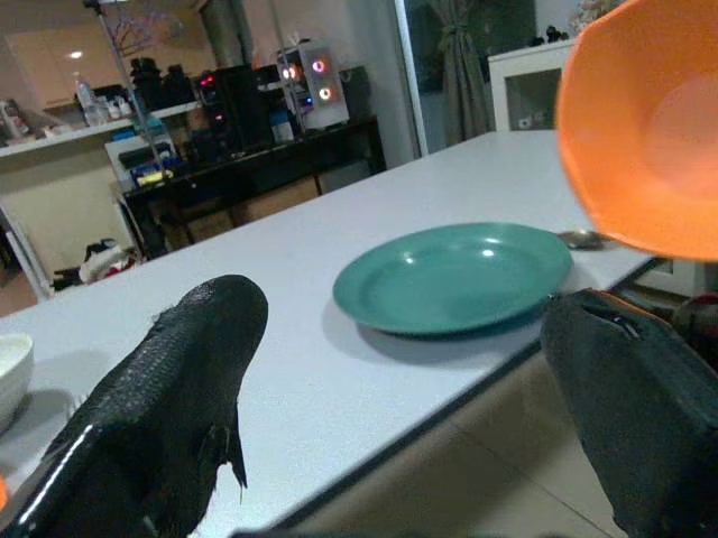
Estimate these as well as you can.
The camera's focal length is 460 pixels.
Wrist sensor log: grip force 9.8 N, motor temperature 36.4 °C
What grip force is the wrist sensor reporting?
9.8 N
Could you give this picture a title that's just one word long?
Tableware
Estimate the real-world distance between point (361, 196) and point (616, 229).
64.2 centimeters.
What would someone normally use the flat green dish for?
It is normally used for serving or eating food.
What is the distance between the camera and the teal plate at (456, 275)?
45.5 centimeters.
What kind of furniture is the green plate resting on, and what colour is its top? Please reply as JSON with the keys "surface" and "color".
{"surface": "table", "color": "white"}
